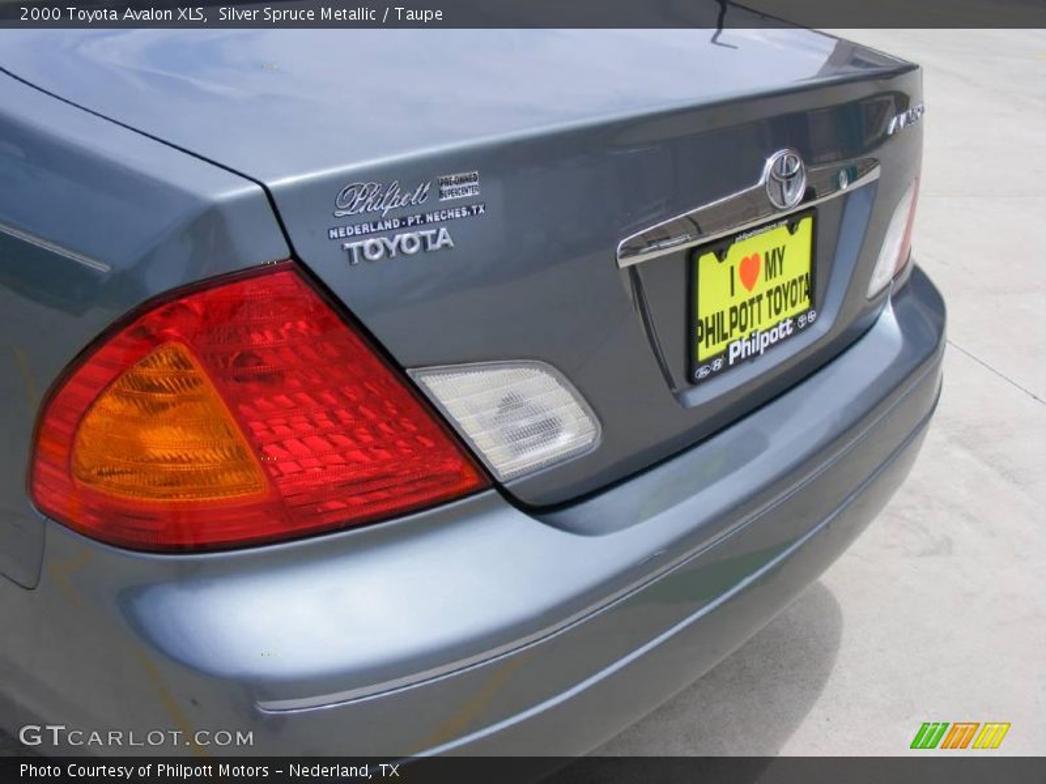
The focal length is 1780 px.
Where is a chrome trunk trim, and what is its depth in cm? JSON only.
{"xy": [740, 211], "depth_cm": 231.5}
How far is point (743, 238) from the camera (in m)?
2.357
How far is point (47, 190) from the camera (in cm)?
204.0
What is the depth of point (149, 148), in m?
2.017
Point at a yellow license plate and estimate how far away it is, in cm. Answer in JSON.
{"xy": [751, 295], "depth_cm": 242.4}
